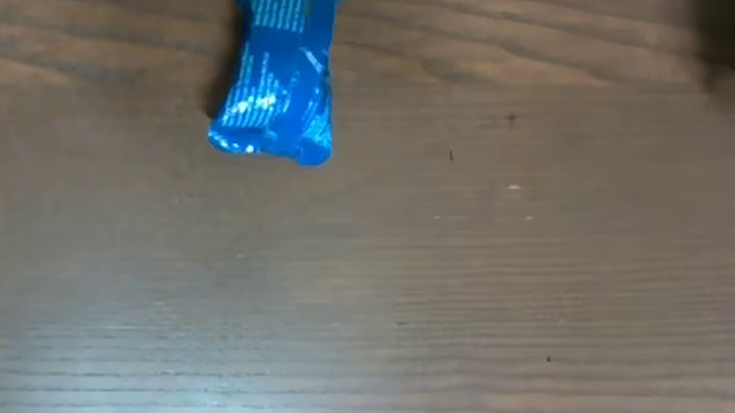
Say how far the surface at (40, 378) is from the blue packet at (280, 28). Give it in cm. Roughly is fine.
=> They're about 19 centimetres apart.
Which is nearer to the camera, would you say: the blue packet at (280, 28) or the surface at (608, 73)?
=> The blue packet at (280, 28) is nearer the lens.
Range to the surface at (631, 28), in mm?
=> That's 363 millimetres.
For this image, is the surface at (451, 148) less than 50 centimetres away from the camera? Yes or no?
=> Yes.
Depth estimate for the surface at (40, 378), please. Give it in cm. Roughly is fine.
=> Roughly 28 centimetres.
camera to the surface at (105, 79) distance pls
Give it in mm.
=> Around 285 millimetres.
